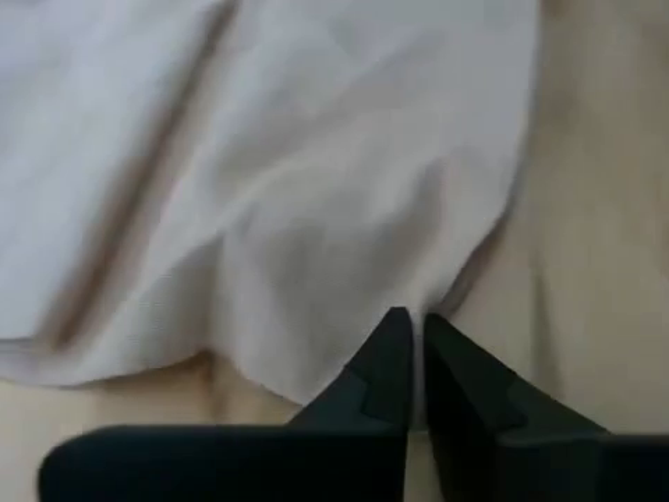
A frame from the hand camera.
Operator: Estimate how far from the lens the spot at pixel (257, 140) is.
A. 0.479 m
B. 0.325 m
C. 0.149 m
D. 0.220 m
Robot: C
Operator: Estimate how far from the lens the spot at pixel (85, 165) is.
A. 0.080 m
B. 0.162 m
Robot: B
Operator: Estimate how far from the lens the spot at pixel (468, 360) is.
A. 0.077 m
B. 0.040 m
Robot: A
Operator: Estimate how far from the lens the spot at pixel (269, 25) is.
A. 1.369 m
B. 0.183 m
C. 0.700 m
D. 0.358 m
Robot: B
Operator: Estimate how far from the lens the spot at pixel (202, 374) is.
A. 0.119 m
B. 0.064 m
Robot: A
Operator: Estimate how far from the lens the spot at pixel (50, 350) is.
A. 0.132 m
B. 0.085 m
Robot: A
